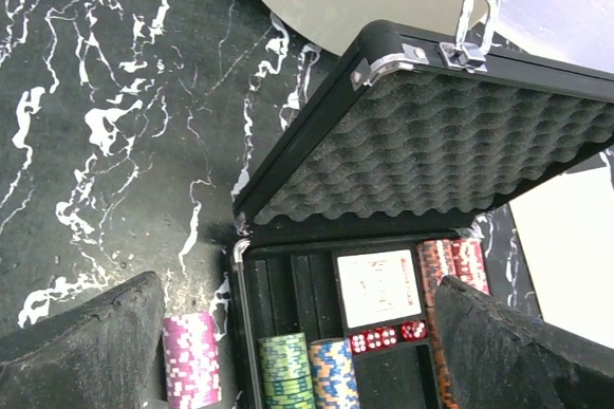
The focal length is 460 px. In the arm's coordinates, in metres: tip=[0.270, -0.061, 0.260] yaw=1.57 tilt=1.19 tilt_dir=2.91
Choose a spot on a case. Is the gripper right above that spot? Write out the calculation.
Case: at (445, 119)
Going straight down, the gripper lands at: (143, 319)
Offset right in the image ≈ 0.145 m
Offset up in the image ≈ 0.125 m
Image right, in the arm's axes = (cos(yaw), sin(yaw)) = (cos(1.57), sin(1.57)) = (0.001, 1.000)
Image up, in the arm's axes = (-sin(yaw), cos(yaw)) = (-1.000, 0.001)
Move = offset right × image right + offset up × image up = 0.145 × (0.001, 1.000) + 0.125 × (-1.000, 0.001) = (-0.125, 0.145) m
Target = tip + move = (0.270, -0.061) + (-0.125, 0.145) = (0.145, 0.084) m
Distance to move = √((-0.125)² + 0.145²) = 0.191 m
Lined up (within 0.02 m)? 0.191 ≥ 0.02, so no
